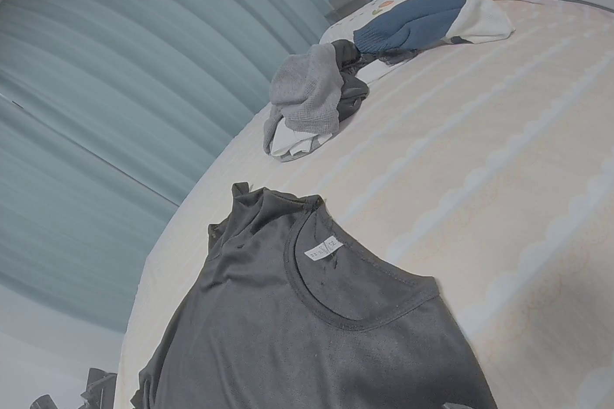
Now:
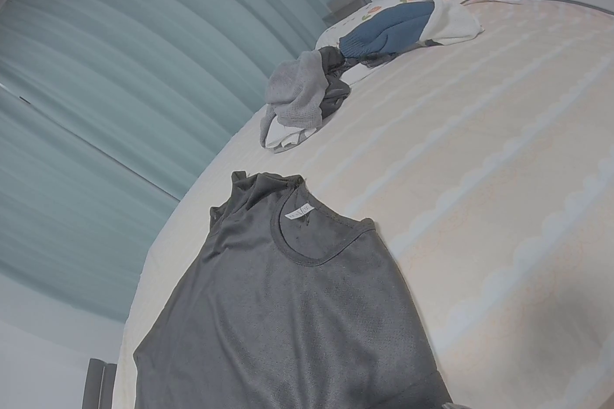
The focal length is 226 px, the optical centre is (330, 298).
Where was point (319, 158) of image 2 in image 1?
[341, 173]
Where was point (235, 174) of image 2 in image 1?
[236, 186]
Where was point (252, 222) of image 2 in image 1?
[259, 251]
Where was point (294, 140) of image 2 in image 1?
[305, 147]
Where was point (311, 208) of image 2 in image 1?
[339, 244]
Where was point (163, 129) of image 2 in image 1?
[160, 133]
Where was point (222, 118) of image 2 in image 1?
[222, 120]
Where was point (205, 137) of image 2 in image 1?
[204, 140]
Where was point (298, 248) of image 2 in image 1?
[326, 299]
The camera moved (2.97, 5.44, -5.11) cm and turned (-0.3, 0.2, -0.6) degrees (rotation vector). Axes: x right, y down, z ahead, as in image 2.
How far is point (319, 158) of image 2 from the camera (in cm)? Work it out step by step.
Same point in image 1: (341, 173)
Lens distortion: too large to triangulate
Estimated depth: about 30.1 cm
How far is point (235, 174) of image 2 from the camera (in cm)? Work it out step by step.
Same point in image 1: (236, 186)
Lens distortion: too large to triangulate
Estimated depth: about 42.8 cm
